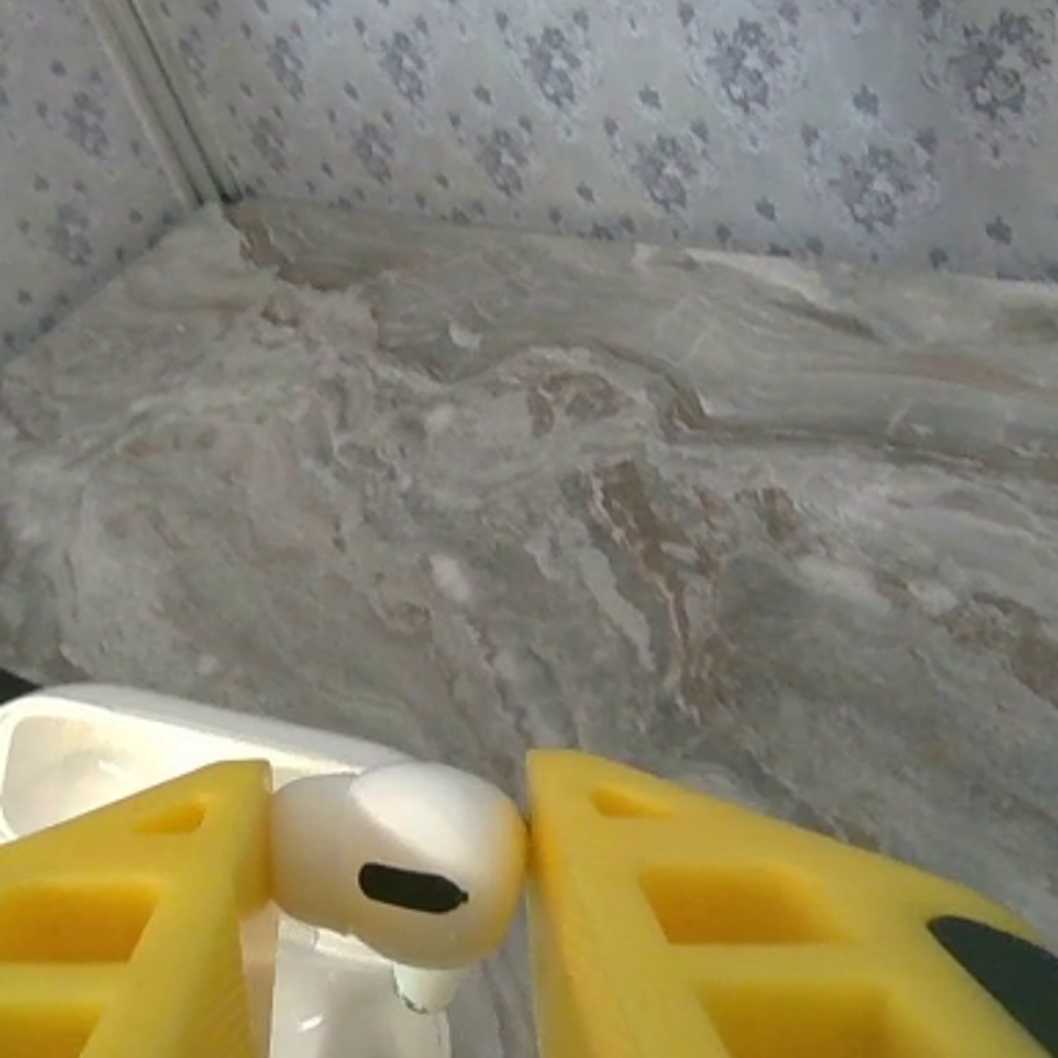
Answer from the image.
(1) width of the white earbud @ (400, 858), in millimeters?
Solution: I'd put it at 21 millimeters.
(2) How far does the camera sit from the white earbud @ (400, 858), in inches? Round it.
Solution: 3 inches.
